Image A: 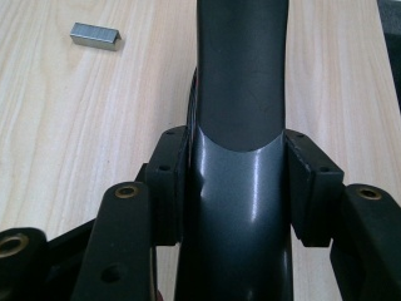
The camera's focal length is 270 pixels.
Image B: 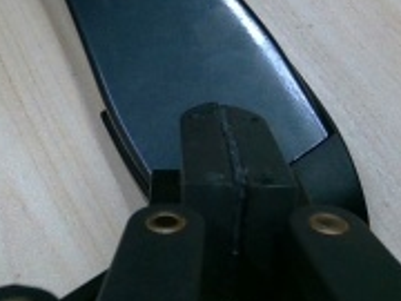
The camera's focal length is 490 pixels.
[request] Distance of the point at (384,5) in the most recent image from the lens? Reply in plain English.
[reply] Roughly 145 mm.
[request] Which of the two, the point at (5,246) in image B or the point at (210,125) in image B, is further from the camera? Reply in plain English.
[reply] I think the point at (5,246) in image B.
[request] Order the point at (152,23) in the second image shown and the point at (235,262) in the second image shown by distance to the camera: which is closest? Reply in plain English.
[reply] The point at (235,262) in the second image shown, by the look of it.
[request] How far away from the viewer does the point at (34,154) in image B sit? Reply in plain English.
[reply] 132 mm, roughly.
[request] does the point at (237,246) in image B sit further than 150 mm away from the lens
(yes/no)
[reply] no
